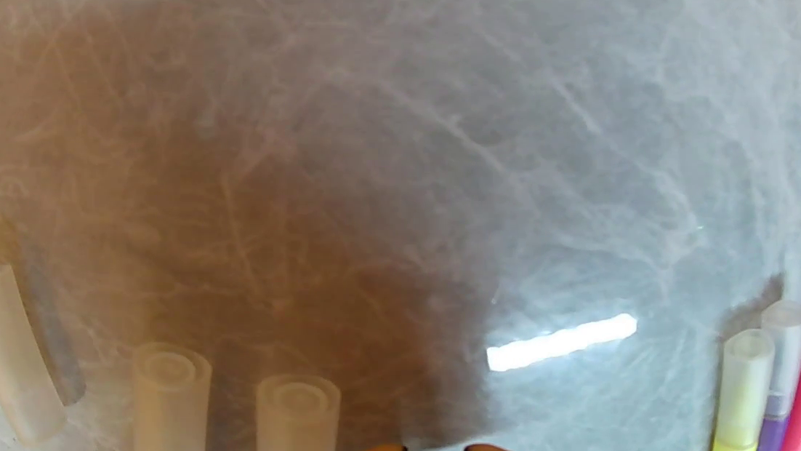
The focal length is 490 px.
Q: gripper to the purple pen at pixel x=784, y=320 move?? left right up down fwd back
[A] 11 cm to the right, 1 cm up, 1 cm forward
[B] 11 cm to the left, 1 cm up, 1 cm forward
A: [A]
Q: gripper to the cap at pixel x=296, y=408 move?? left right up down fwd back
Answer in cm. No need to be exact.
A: 2 cm to the left, 1 cm up, 0 cm back
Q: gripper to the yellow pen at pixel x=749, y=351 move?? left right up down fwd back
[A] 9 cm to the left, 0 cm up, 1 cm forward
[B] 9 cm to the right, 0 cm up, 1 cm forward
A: [B]
